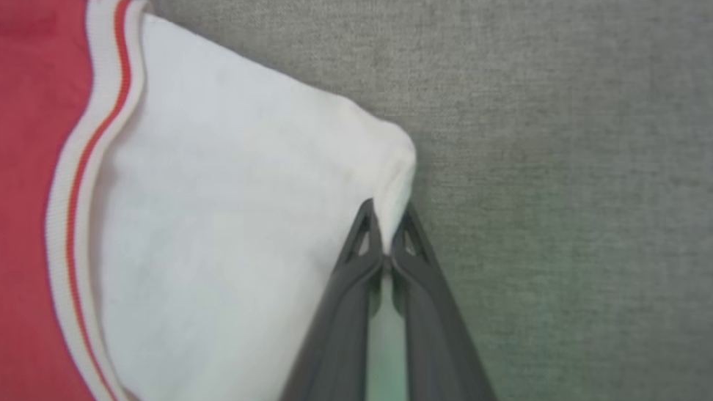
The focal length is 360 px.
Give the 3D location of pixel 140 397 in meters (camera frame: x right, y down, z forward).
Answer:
(-0.063, 0.058, 0.108)

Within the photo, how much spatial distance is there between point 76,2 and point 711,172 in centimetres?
19.8

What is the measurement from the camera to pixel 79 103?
4.45 inches

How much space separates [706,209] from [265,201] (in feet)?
0.423

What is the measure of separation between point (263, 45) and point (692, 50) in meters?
0.135

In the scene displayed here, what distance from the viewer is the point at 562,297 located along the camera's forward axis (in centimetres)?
10.3

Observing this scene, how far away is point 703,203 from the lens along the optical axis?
0.309 feet

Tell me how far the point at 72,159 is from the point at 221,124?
4.6 centimetres

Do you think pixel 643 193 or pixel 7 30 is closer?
pixel 643 193

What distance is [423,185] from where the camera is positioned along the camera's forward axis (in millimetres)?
111

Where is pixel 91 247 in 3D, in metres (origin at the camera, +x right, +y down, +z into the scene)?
(-0.080, 0.014, 0.112)

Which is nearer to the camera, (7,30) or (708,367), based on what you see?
(708,367)

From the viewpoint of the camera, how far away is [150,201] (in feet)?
0.369

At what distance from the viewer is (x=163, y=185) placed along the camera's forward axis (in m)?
0.112

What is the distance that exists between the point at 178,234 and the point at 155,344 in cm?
3.2

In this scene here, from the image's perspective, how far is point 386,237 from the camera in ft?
0.284

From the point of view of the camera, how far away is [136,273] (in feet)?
0.363

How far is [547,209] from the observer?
0.103 metres

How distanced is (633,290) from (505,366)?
0.145 feet

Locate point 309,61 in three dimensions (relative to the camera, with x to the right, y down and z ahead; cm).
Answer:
(-1.5, -4.6, 11.8)
